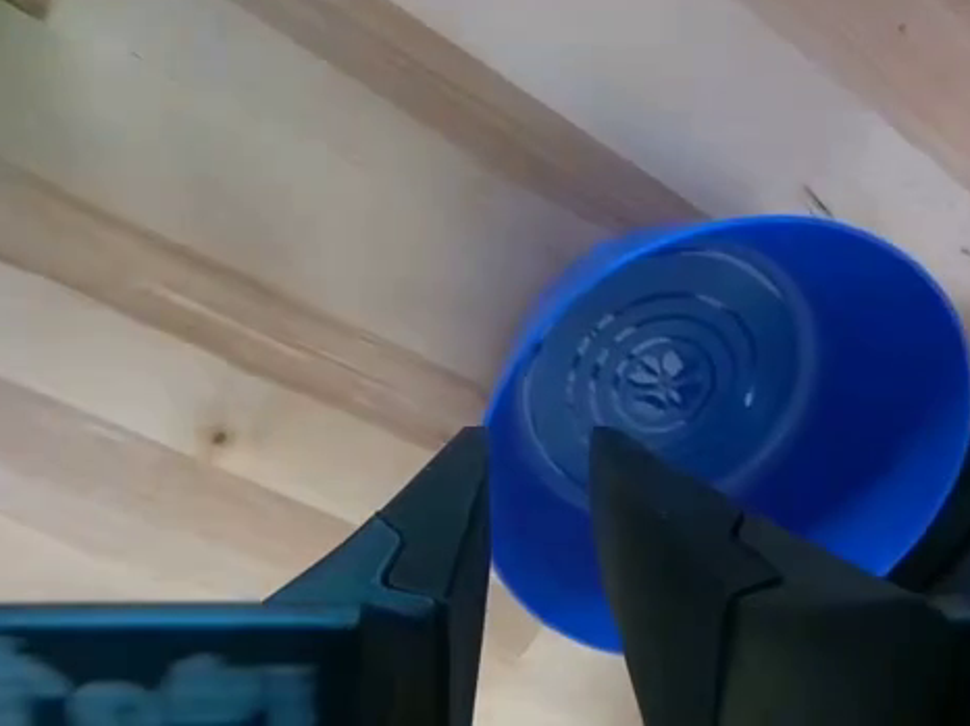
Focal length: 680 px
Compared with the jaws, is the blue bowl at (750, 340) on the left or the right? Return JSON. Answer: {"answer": "right"}
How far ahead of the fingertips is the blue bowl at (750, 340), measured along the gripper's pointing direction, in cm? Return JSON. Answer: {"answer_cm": 9}
